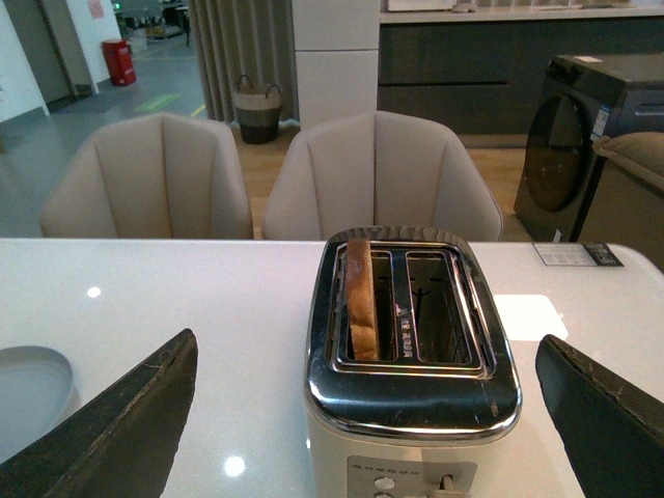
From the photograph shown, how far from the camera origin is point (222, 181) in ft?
2.966

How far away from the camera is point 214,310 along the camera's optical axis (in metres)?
0.628

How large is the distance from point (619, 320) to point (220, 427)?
57.4cm

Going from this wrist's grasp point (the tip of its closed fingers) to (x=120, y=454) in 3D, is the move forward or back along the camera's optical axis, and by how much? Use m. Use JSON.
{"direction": "back", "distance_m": 0.031}

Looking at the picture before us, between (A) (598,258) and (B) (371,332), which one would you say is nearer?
(B) (371,332)

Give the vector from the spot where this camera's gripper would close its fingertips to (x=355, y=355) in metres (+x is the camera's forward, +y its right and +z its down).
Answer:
(0.202, 0.009, 0.052)

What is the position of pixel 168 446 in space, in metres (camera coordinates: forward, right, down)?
(0.085, -0.034, 0.040)

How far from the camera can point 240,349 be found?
0.560m

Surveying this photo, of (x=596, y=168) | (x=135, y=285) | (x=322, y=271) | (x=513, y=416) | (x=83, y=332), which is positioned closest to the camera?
(x=513, y=416)

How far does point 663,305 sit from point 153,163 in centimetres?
102.0

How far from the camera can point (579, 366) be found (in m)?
0.085

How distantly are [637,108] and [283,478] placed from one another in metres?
1.789

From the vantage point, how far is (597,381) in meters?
0.081

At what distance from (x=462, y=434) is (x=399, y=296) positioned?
5.03 inches

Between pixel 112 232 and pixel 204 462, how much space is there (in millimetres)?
721

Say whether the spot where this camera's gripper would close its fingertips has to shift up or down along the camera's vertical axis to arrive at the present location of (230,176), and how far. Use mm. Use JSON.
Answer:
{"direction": "up", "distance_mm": 189}

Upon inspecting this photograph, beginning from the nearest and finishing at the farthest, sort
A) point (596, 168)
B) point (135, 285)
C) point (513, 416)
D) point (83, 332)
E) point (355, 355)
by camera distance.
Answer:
1. point (513, 416)
2. point (355, 355)
3. point (83, 332)
4. point (135, 285)
5. point (596, 168)

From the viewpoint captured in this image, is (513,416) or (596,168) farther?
(596,168)

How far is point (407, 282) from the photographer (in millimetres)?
367

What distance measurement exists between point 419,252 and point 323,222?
51.5cm

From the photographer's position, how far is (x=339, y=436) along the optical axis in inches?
10.27

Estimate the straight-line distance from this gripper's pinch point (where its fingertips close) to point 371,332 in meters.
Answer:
0.208

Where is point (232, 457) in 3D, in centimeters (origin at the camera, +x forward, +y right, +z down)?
(43.2, -10.4, 21.4)

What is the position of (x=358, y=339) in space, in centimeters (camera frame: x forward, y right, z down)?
(30.3, 2.0, 6.3)

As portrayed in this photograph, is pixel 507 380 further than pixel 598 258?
No

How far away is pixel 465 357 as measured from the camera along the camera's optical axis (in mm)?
312

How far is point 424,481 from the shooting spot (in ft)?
0.895
